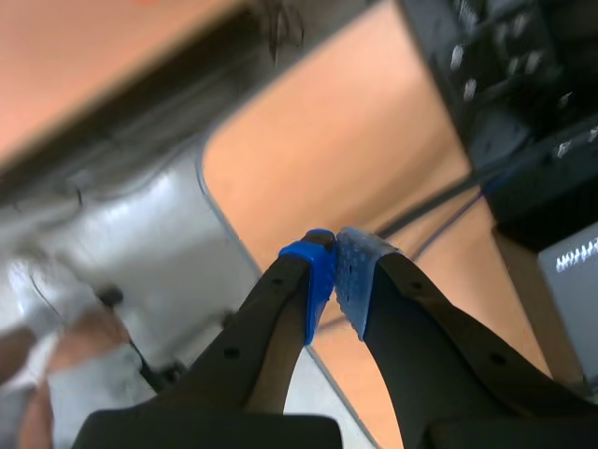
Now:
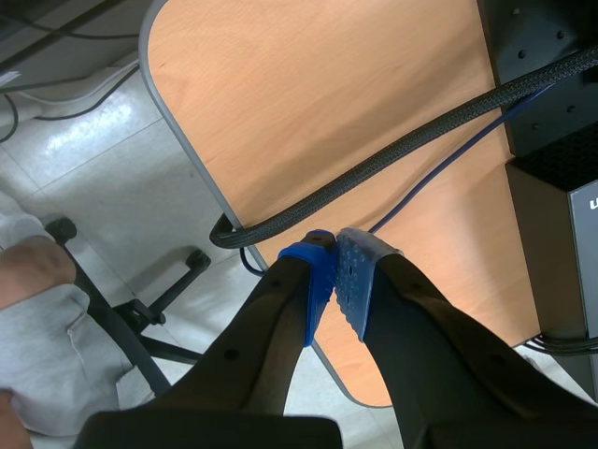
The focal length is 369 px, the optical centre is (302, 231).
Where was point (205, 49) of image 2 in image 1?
[244, 158]
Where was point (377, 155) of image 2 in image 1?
[380, 230]
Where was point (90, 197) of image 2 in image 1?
[135, 267]
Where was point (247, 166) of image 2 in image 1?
[277, 242]
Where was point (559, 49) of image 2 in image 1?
[518, 139]
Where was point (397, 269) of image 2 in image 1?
on the gripper
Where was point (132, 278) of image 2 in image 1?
[170, 341]
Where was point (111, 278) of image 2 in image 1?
[151, 341]
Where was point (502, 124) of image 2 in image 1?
[482, 197]
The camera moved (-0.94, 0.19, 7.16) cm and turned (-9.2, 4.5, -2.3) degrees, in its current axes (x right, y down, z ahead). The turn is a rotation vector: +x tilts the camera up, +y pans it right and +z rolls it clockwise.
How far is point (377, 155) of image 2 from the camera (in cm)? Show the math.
In image 1: (380, 230)
Lens distortion: small
Without the rotation = (380, 230) rotated by (9.2, -4.5, 2.3) degrees = (352, 173)
Disparity in x = 352 - 377 = -25 px
Pixels from centre = 352 - 302 = 50 px
Depth = (focal length * move right - pixels from centre * move ahead) / disparity = (369 * (-0.94) - 50 * 7.16) / (-25) = (-346.86 - 358) / (-25) = -704.86 / (-25) = 28.2 cm
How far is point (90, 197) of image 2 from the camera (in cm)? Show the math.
In image 1: (135, 267)
Lens distortion: small
Without the rotation = (135, 267) rotated by (9.2, -4.5, 2.3) degrees = (99, 200)
Disparity in x = 99 - 90 = 9 px, too small to triangulate
Estimated depth ~ 102.6 cm
